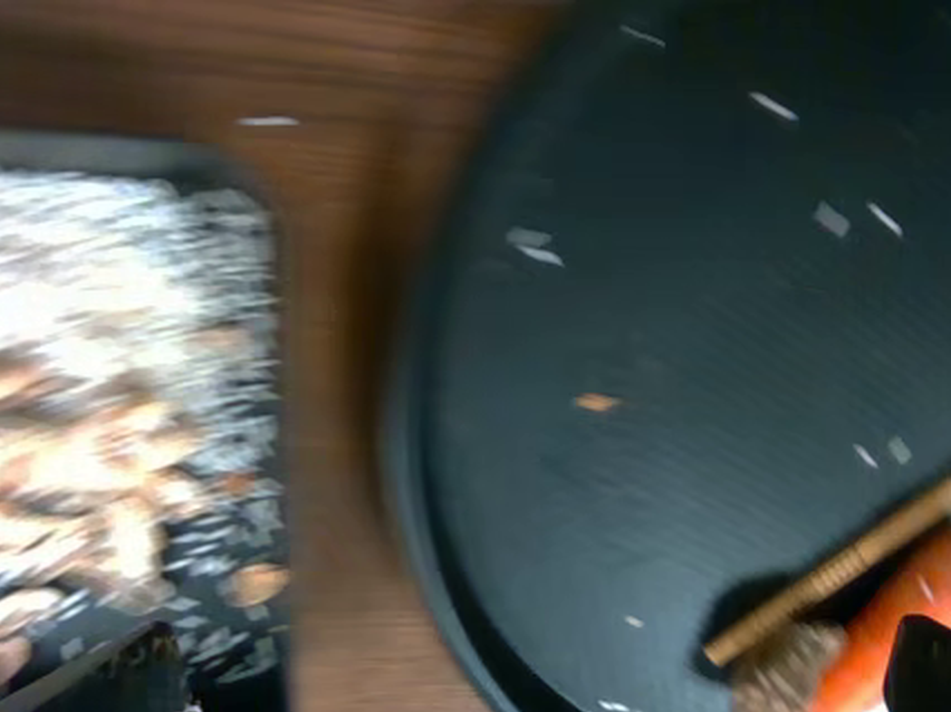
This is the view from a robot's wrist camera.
The straight-line distance between the gripper tips and the black tray at (597, 523) is seventeen centimetres.
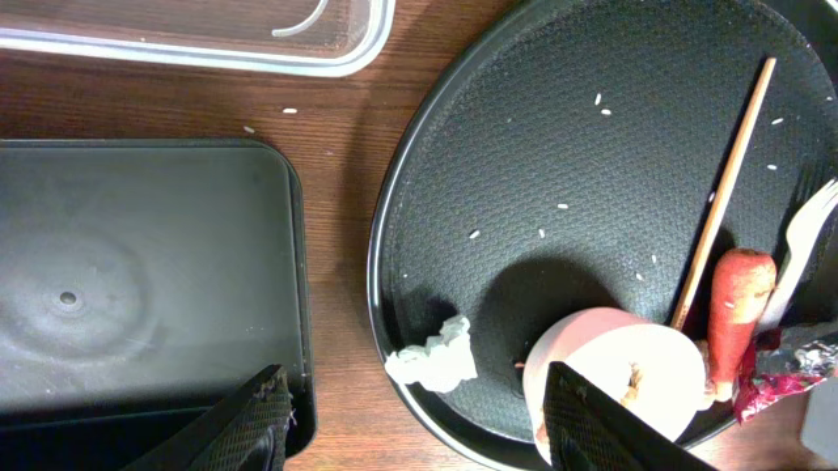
The straight-line distance between the gripper tips and the white tissue wad is seventeen centimetres.
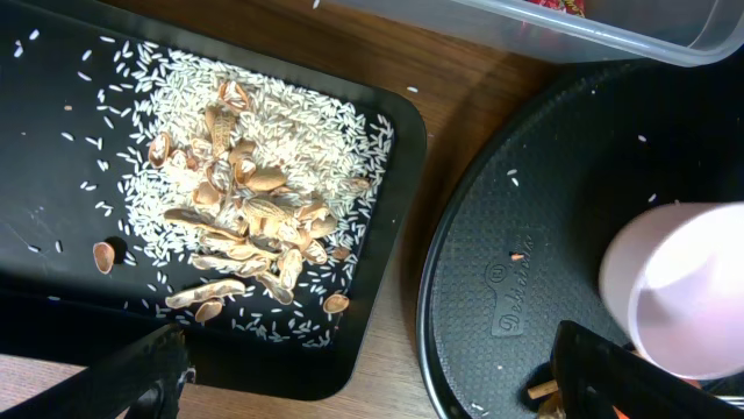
The straight-line distance between the gripper tips and the black tray at (73, 329) is twenty-two centimetres.
